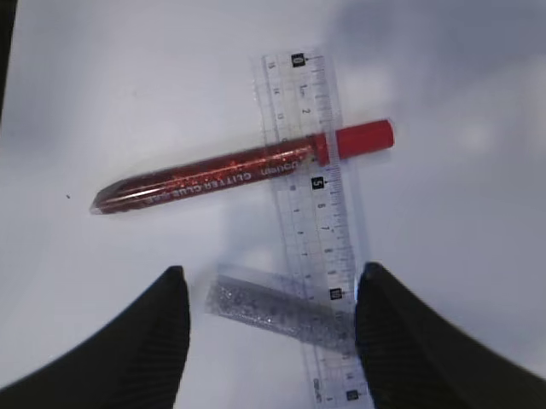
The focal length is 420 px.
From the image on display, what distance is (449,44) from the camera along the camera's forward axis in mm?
185

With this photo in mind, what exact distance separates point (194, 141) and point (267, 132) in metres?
0.033

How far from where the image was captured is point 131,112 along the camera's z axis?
187 mm

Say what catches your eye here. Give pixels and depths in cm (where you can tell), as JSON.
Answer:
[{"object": "silver glitter glue", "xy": [277, 311], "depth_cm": 19.2}, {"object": "red glitter glue", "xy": [242, 168], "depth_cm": 17.9}, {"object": "clear ruler", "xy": [317, 222]}]

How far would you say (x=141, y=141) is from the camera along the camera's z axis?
0.620 feet

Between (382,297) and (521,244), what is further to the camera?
(521,244)

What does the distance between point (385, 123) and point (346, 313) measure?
0.091 m

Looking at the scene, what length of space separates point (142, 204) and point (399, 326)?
129mm

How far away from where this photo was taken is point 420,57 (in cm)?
18.5

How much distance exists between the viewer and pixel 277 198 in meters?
0.193

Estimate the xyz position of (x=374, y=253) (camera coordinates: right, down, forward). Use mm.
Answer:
(47, 31, 198)

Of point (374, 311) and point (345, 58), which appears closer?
point (374, 311)

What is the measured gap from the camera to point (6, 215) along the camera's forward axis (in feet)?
0.636

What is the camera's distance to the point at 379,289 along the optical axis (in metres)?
0.099

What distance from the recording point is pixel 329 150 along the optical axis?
0.181 m

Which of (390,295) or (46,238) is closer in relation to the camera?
(390,295)

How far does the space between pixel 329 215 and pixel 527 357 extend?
12.3 cm

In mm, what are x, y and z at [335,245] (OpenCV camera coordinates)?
(29, 27, 197)
